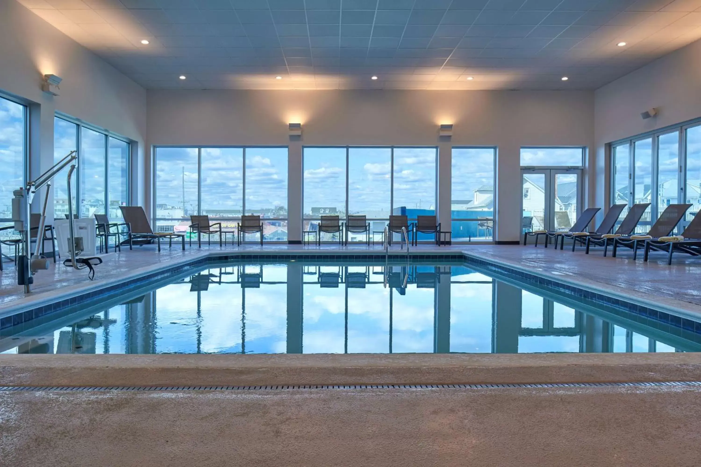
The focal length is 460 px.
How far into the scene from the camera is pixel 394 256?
331 inches

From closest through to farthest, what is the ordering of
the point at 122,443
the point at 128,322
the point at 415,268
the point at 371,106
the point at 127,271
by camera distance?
the point at 122,443 < the point at 128,322 < the point at 127,271 < the point at 415,268 < the point at 371,106

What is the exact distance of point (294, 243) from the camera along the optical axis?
1115 centimetres

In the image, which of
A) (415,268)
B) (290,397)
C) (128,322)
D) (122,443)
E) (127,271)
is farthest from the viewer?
(415,268)

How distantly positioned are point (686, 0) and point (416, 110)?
18.0 feet

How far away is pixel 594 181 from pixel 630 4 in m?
5.37

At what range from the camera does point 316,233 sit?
11461 millimetres

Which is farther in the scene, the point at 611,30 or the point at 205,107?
the point at 205,107

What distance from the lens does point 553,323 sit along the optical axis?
146 inches

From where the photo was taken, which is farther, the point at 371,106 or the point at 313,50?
the point at 371,106

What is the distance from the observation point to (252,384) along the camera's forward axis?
201 cm

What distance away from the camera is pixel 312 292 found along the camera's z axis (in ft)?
16.4

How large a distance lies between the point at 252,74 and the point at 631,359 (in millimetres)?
9081

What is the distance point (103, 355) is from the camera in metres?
2.24

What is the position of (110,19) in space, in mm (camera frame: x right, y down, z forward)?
(-3635, -3246, 6992)

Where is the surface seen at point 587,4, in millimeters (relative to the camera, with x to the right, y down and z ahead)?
(3319, -3211, 6484)

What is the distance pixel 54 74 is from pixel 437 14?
6049 millimetres

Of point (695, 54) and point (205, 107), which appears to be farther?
point (205, 107)

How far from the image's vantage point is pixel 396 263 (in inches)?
316

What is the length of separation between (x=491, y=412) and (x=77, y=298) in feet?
12.5

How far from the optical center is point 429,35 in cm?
762

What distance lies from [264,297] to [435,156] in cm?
760

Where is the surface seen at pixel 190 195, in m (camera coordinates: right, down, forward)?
(-3.89, -0.93, 11.22)
